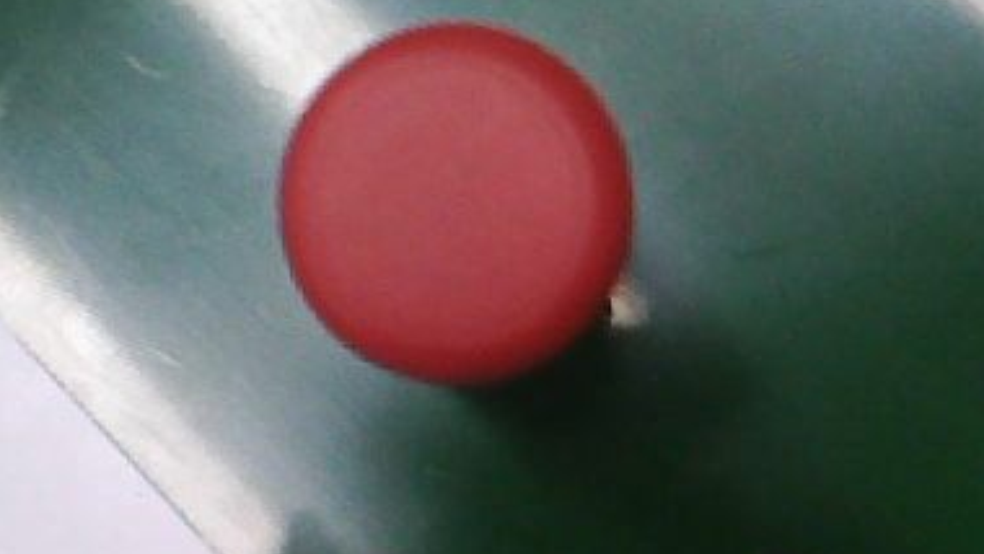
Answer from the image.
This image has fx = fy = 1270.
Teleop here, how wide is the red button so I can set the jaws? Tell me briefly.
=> The red button has a width of 0.033 m.
